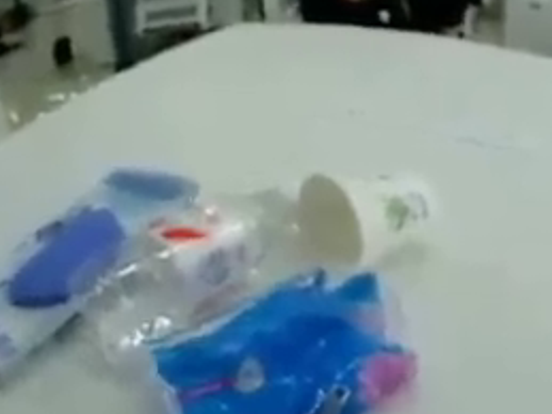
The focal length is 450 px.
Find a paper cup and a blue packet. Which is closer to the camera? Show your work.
Paper cup: pixel (352, 218), depth ≈ 26.3 cm
Blue packet: pixel (310, 351), depth ≈ 23.1 cm
Comparison: 23.1 < 26.3
Answer: blue packet
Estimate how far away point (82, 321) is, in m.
0.29
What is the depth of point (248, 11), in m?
3.27
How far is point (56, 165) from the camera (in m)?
0.49
